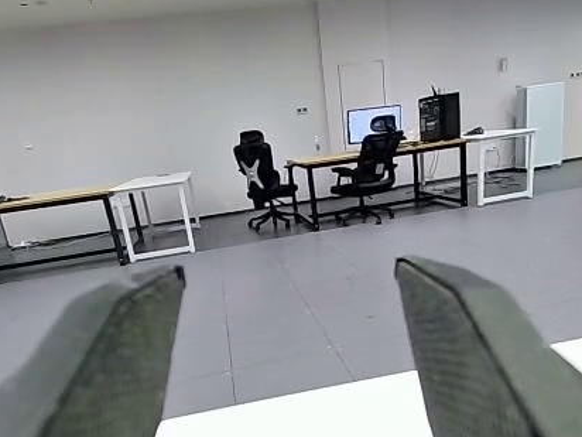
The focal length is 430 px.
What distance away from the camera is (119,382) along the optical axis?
0.065m

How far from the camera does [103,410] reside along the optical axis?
60 mm

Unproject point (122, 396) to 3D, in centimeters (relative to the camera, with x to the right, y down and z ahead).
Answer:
(-2.7, 2.9, 6.5)

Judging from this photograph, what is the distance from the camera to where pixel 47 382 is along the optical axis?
55 mm

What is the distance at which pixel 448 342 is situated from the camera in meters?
0.073

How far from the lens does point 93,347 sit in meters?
0.060

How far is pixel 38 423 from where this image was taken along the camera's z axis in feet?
0.163

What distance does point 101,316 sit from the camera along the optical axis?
0.065 metres

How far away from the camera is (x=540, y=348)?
2.46 inches

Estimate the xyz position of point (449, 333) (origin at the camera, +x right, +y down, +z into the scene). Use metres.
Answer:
(0.027, 0.019, 0.073)

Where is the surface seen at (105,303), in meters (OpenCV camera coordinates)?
(-0.031, 0.014, 0.069)

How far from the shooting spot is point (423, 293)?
3.29 inches
